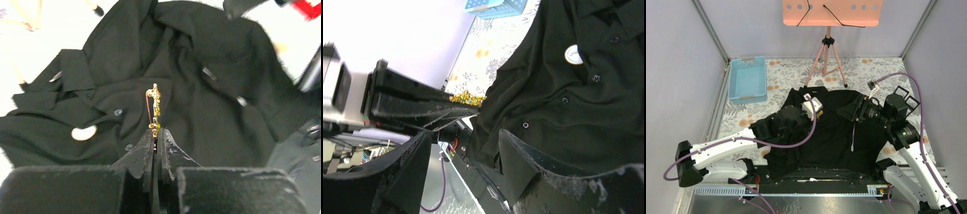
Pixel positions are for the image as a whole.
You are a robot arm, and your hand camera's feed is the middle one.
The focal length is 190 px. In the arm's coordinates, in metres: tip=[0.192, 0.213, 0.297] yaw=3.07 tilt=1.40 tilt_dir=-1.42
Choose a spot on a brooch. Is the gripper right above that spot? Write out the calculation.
Brooch: at (467, 98)
Where the gripper would land: (601, 163)
Gap right in the picture ≈ -0.052 m
Gap up in the picture ≈ 0.064 m
Picture right, in the arm's axes = (cos(yaw), sin(yaw)) = (cos(3.07), sin(3.07)) = (-0.997, 0.072)
Picture up, in the arm's axes = (-sin(yaw), cos(yaw)) = (-0.072, -0.997)
Move = gap right * picture right + gap up * picture up = -0.052 * (-0.997, 0.072) + 0.064 * (-0.072, -0.997) = (0.047, -0.068) m
New position = tip + move = (0.192, 0.213) + (0.047, -0.068) = (0.239, 0.145) m
Distance to move = sqrt(0.047^2 + (-0.068)^2) = 0.083 m
Lined up (within 0.02 m)? 0.083 >= 0.02, so no
